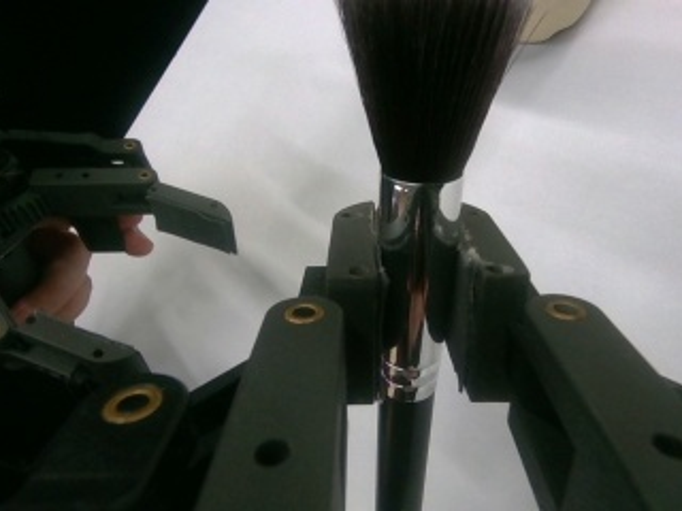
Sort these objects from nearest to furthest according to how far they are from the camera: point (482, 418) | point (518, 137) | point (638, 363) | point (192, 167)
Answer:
1. point (638, 363)
2. point (482, 418)
3. point (518, 137)
4. point (192, 167)

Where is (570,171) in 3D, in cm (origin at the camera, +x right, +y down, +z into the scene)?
(9.2, -3.4, 17.9)

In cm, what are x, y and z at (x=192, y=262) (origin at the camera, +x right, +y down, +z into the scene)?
(-10.0, 0.5, 32.4)

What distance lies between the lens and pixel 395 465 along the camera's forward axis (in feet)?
0.35

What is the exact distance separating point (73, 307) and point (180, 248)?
0.10 m

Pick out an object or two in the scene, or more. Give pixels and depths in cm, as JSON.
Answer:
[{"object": "dark bristles", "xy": [431, 73], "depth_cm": 6.7}]

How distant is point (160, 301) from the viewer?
33.0 centimetres

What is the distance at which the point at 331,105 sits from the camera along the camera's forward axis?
289 millimetres

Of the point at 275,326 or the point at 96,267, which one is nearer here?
the point at 275,326

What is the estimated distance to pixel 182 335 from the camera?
302mm

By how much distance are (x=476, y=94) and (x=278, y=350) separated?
1.93 inches

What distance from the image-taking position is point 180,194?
20.3 centimetres

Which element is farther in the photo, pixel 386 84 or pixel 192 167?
pixel 192 167

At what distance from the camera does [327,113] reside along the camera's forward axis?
28.9 centimetres

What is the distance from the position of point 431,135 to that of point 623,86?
0.497 feet

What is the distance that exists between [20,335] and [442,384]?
0.491 ft

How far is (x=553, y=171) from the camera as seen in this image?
18.4cm

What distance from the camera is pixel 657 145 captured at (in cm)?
16.2
